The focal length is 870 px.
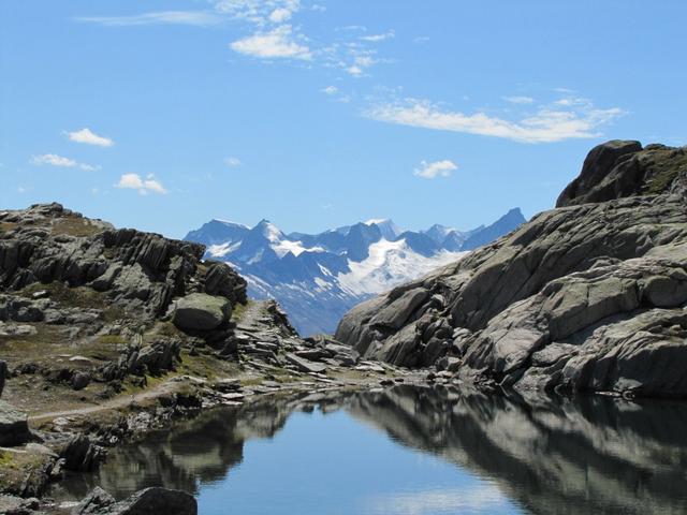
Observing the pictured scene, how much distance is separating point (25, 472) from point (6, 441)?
7.36 meters

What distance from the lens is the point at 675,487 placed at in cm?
6900

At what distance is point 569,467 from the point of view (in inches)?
3127

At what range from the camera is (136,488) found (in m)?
64.5

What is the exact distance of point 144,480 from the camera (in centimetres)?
6806

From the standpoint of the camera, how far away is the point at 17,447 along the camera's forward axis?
64.9m

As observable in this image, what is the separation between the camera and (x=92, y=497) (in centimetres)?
5191

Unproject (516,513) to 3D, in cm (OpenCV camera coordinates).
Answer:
(1227, 1812, 6188)

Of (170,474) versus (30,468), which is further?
(170,474)

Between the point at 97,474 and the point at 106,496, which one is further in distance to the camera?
the point at 97,474

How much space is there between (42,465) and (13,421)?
6114 millimetres

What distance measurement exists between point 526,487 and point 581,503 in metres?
6.79

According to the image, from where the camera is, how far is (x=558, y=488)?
7012 centimetres

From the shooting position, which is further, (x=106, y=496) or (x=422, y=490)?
(x=422, y=490)

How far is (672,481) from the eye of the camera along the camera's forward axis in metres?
71.5

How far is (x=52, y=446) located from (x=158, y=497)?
21.4m

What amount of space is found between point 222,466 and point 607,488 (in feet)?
109

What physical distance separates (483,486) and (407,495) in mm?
6829

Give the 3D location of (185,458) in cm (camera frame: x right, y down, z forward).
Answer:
(-1438, 1828, 7938)

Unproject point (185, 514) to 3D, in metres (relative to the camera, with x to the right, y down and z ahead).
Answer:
(-9.47, 15.37, 52.25)

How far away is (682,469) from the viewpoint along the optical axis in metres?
76.6
